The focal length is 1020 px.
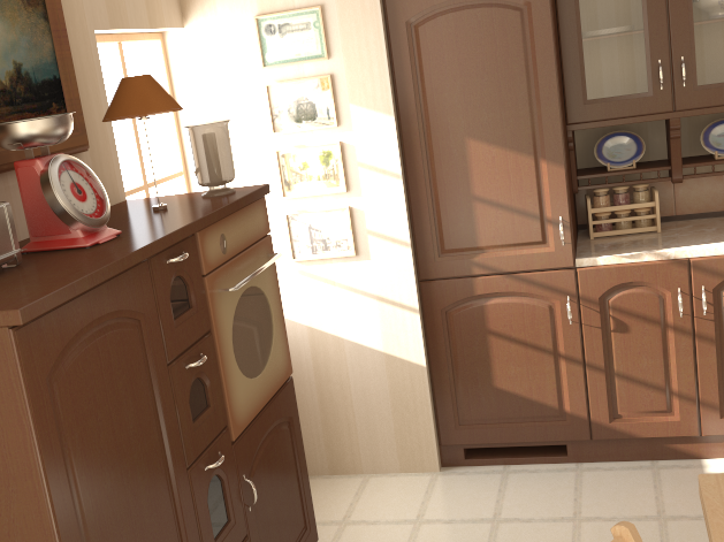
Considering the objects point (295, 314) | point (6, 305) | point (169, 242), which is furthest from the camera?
point (295, 314)

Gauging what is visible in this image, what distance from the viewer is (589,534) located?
3518 millimetres

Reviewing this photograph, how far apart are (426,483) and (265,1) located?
1990 mm

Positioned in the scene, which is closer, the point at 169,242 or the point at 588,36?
the point at 169,242

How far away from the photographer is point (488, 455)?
13.9 ft

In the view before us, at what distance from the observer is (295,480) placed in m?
3.33

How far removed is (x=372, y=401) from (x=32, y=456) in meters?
2.40

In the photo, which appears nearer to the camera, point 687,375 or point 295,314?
point 687,375

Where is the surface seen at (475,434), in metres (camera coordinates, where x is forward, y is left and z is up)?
(4.16, -0.46, -0.66)

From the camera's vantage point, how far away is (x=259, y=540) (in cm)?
295

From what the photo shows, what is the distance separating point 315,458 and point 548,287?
122cm

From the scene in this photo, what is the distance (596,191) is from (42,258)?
2.53 m

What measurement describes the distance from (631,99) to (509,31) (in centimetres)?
60

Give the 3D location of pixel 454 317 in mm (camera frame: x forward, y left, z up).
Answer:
(4066, -364, -183)

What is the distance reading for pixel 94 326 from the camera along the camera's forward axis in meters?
2.13

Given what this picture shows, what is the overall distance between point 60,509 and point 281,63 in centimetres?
238

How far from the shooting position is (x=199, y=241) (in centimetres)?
270

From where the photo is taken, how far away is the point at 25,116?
2783 mm

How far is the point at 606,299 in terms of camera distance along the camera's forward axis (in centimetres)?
393

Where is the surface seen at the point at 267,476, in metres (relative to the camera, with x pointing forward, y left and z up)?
(3.08, 0.29, -0.63)

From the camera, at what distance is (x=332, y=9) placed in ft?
12.6

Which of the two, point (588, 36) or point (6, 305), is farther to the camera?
point (588, 36)

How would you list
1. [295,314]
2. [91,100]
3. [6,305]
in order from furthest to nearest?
[295,314], [91,100], [6,305]
